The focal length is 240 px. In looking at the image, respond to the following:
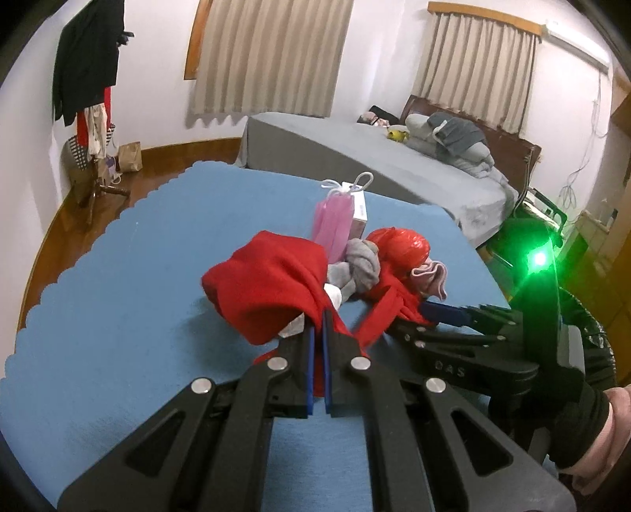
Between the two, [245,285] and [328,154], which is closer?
[245,285]

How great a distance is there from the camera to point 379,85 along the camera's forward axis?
2.660 m

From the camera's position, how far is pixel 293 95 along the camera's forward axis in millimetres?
2114

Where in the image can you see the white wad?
(336,295)

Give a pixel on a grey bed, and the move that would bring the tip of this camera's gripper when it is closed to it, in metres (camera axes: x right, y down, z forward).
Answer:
(355, 153), offset (0.173, -0.511, 0.894)

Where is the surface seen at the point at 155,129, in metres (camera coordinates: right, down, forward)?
(-1.441, -1.149, 1.574)

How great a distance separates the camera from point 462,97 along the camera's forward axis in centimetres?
191.3

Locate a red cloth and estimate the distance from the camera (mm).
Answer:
[267, 284], 120 mm

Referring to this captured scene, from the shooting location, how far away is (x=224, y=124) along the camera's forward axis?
1.954m

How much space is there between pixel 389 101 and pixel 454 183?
2.511 meters

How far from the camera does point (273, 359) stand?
81 millimetres

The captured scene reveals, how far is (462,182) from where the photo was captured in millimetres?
1120

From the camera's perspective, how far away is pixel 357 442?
0.418 feet

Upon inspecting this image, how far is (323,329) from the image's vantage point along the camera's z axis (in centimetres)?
10.7

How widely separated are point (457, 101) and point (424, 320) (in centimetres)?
295.8

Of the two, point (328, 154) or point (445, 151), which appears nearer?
point (328, 154)

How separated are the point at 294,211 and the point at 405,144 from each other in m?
1.860

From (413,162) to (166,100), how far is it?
2048 mm

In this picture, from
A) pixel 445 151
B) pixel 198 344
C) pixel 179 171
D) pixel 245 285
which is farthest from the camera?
pixel 179 171

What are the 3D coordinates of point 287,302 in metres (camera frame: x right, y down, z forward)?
(-0.014, 0.021, 0.113)
